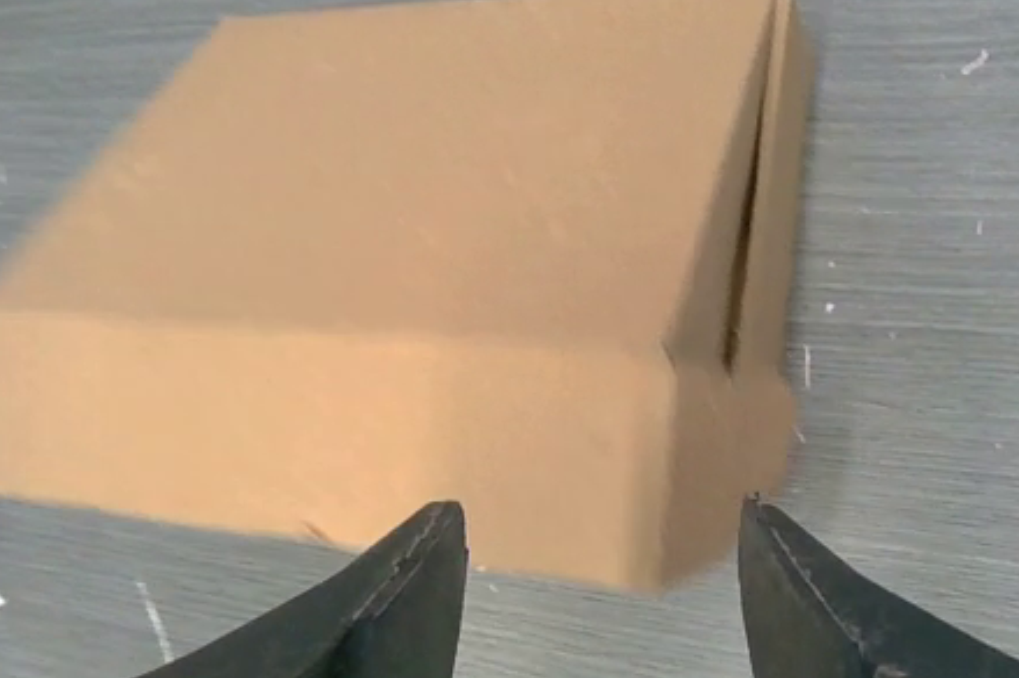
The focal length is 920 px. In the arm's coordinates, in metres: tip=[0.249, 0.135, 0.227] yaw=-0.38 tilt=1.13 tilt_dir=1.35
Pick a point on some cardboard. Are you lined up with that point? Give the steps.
Cardboard: at (400, 258)
Where the gripper would land, going straight down: (782, 573)
Error right in the image ~ -0.091 m
Error up in the image ~ 0.088 m
Image right, in the arm's axes = (cos(yaw), sin(yaw)) = (cos(-0.38), sin(-0.38)) = (0.929, -0.371)
Image up, in the arm's axes = (-sin(yaw), cos(yaw)) = (0.371, 0.929)
Move = error right * image right + error up * image up = -0.091 * (0.929, -0.371) + 0.088 * (0.371, 0.929) = (-0.052, 0.116) m
Target = tip + move = (0.249, 0.135) + (-0.052, 0.116) = (0.197, 0.251) m
Distance to move = sqrt((-0.052)**2 + 0.116**2) = 0.127 m
Lined up (within 0.02 m)? 0.127 >= 0.02, so no
